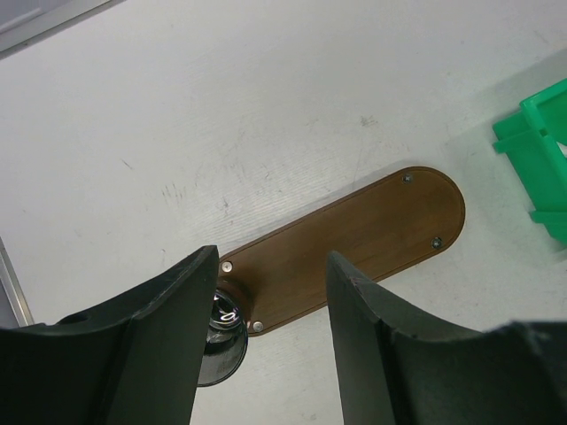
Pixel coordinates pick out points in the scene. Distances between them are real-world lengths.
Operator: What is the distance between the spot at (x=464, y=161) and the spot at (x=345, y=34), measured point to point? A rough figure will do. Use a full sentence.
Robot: The actual distance between the spot at (x=464, y=161) and the spot at (x=345, y=34) is close to 204 mm.
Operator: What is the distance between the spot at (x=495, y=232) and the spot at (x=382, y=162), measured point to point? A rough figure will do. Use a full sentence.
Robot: The actual distance between the spot at (x=495, y=232) and the spot at (x=382, y=162) is close to 152 mm.
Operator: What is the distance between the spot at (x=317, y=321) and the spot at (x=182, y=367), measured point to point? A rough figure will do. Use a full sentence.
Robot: The actual distance between the spot at (x=317, y=321) and the spot at (x=182, y=367) is close to 327 mm.
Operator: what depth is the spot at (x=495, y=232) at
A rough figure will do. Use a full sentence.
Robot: The estimated depth of the spot at (x=495, y=232) from the camera is 397 mm.
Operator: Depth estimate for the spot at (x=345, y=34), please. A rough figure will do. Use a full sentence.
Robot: The distance from the camera to the spot at (x=345, y=34) is 407 mm.
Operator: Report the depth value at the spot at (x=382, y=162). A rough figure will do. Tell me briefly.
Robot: The depth of the spot at (x=382, y=162) is 406 mm.
